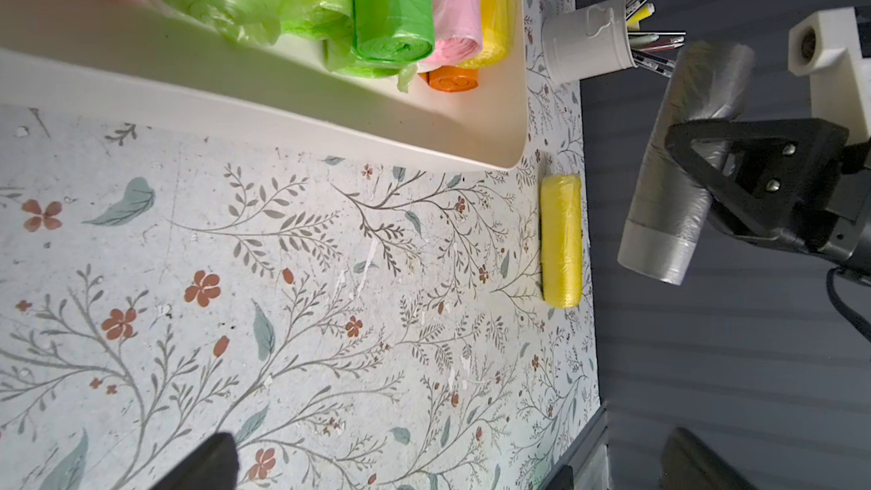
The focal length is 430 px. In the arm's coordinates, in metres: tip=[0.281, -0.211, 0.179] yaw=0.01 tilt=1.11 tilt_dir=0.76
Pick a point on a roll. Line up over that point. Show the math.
Roll: pixel (676, 172)
Where the gripper would land: (133, 376)
Offset right in the picture ≈ 0.206 m
Offset up in the picture ≈ 0.101 m
Picture right, in the arm's axes = (cos(yaw), sin(yaw)) = (cos(0.01), sin(0.01)) = (1.000, 0.010)
Picture up, in the arm's axes = (-sin(yaw), cos(yaw)) = (-0.010, 1.000)
Move = offset right × picture right + offset up × picture up = 0.206 × (1.000, 0.010) + 0.101 × (-0.010, 1.000) = (0.205, 0.103) m
New position = tip + move = (0.281, -0.211) + (0.205, 0.103) = (0.486, -0.108) m
Distance to move = √(0.205² + 0.103²) = 0.229 m
Lined up before moving (within 0.02 m)? 0.229 ≥ 0.02, so no
